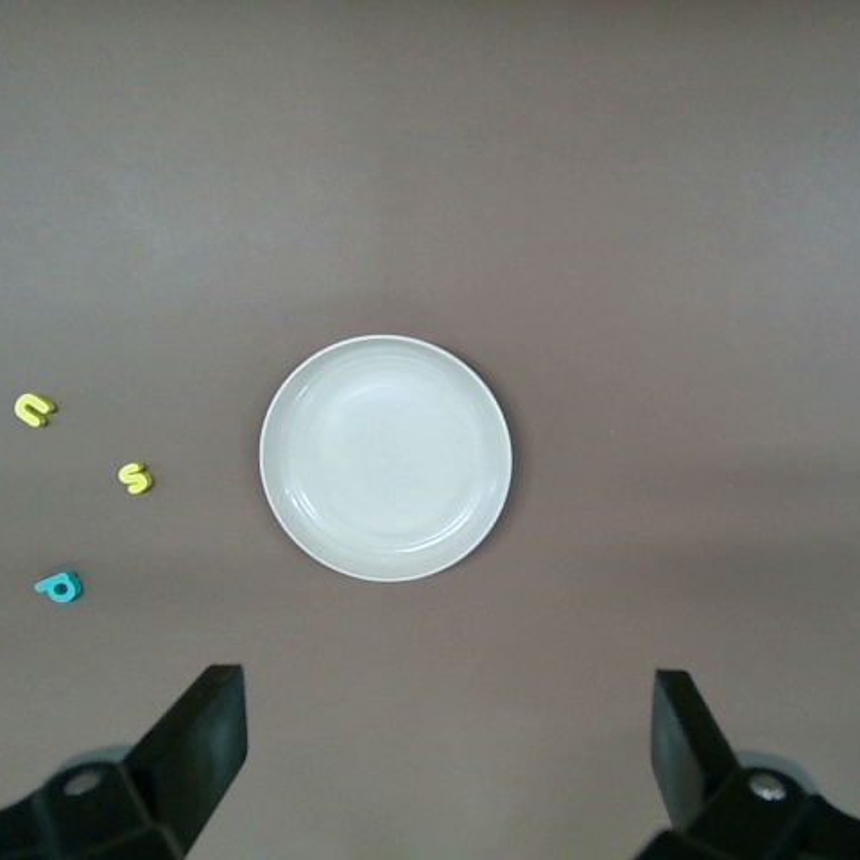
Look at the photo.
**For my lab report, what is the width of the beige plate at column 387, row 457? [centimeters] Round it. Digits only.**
20

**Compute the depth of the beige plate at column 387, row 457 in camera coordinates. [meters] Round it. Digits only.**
0.56

